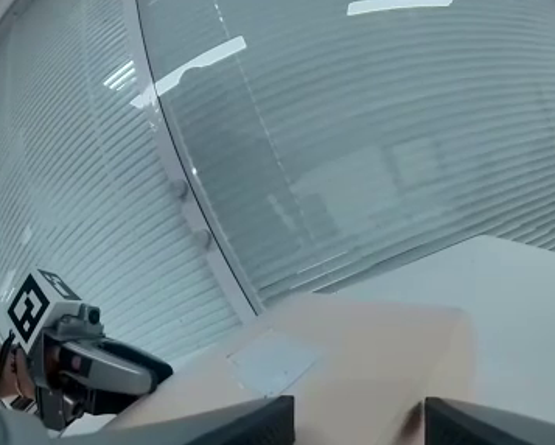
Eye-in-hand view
> How much distance lies between the point at [321, 145] and the box at [361, 422], point to point?
A) 54 millimetres
B) 209 millimetres
C) 106 millimetres
D) 413 millimetres
D) 413 millimetres
> Is the point at [249, 210] less than 790 millimetres away from where the picture was taken?
A) No
B) Yes
B) Yes
> between the point at [445, 128] and the point at [403, 411] which is further from camera
A) the point at [445, 128]
B) the point at [403, 411]
A) the point at [445, 128]
> Would you say the point at [282, 217] or the box at [361, 422] is farther from the camera?
A) the box at [361, 422]
B) the point at [282, 217]
B) the point at [282, 217]
> What distance separates the point at [535, 94] from the camera?
A) 318 millimetres
B) 162 millimetres
A) 318 millimetres
> what's the real distance the point at [445, 128] to the point at [535, 94]
A) 500 millimetres
B) 162 millimetres
C) 284 millimetres
D) 879 millimetres
C) 284 millimetres
> How much is the distance from the point at [282, 217] to the point at [249, 210]?
A) 60 millimetres
B) 29 millimetres
A) 60 millimetres
> For this image, is the point at [376, 125] less than 510 millimetres away from the camera?
A) Yes
B) No
A) Yes
